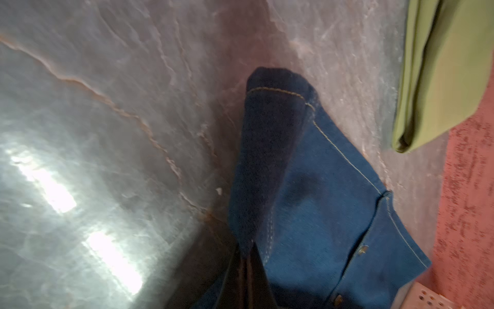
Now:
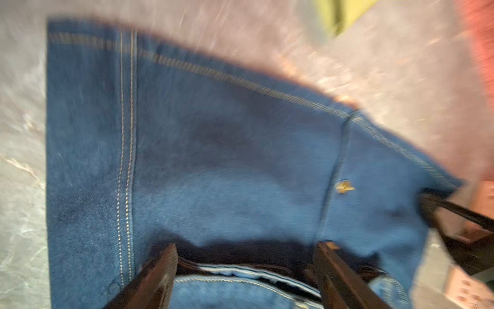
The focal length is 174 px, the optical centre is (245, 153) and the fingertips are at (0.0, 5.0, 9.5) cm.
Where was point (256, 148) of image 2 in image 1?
[327, 205]
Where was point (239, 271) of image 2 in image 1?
out of view
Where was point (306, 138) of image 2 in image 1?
[355, 206]
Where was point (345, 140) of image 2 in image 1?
[375, 213]
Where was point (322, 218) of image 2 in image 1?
[343, 274]
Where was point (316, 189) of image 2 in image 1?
[347, 249]
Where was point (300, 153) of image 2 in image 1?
[348, 217]
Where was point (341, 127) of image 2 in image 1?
[376, 202]
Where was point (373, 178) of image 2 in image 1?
[376, 246]
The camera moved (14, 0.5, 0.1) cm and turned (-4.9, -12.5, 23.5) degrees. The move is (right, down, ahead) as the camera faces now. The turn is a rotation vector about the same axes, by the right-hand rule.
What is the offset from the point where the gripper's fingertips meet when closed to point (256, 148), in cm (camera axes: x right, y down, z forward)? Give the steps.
Match in image 1: (327, 205)
Lens distortion: small
Corrected for the turn = (327, 205) rotated by (4.9, 12.5, -23.5) degrees = (391, 146)
Parallax in x = 391 - 256 = 135 px
Pixels from centre = 391 - 245 = 146 px
Depth = (focal length * move right - pixels from centre * move ahead) / parallax = (174 * 14 - 146 * 0.1) / 135 = (2436 - 14.6) / 135 = 2421.4 / 135 = 17.9 cm
Right of the camera = (x - centre x) * depth / focal length = (256 - 245) * 17.9 / 174 = 1.1 cm
Down from the camera = (y - centre y) * depth / focal length = (148 - 153) * 17.9 / 174 = -0.5 cm
Offset = (right, down, depth) - fingertips = (1.1, -0.5, 17.9) - (0.0, 5.0, 9.5) = (1.1, -5.5, 8.4) cm
If I closed now, would that point be between the fingertips? no
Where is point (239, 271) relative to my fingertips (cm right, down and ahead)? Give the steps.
Match in image 1: out of view, so can't triangulate
Estimated depth ≈ 15.6 cm
Right of the camera ≈ -0.5 cm
Down from the camera ≈ 10.0 cm
Offset = (right, down, depth) - fingertips = (-0.5, 10.0, 15.6) - (0.0, 5.0, 9.5) = (-0.5, 5.0, 6.1) cm
If I closed now, would that point be between the fingertips? no
